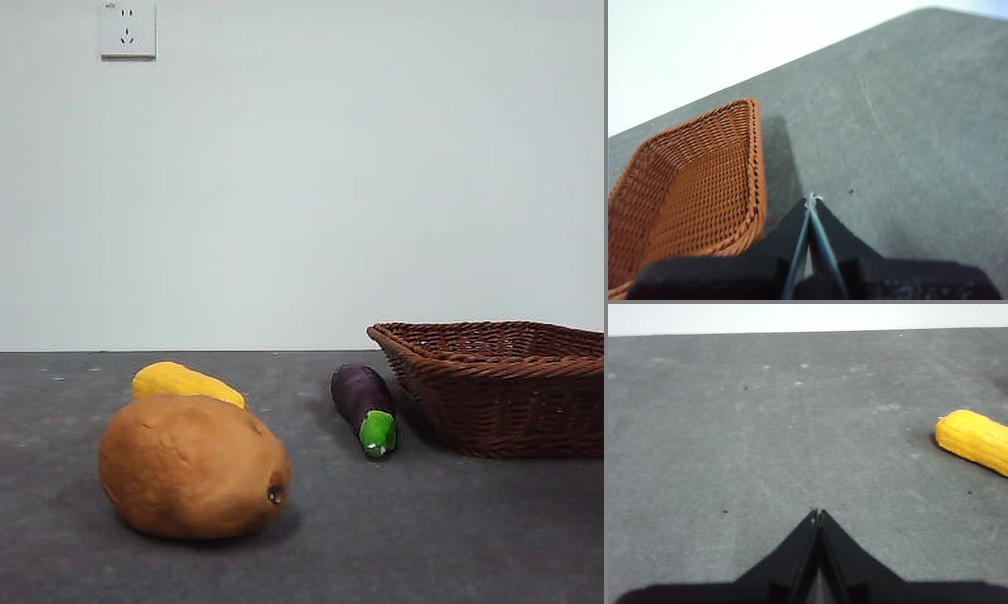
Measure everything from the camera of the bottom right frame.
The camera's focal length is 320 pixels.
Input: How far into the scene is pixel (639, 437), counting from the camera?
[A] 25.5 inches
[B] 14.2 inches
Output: [B]
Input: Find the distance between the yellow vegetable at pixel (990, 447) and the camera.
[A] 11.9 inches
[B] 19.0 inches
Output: [A]
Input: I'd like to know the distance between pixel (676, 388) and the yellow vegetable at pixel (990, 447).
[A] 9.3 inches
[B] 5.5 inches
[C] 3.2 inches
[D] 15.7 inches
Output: [D]
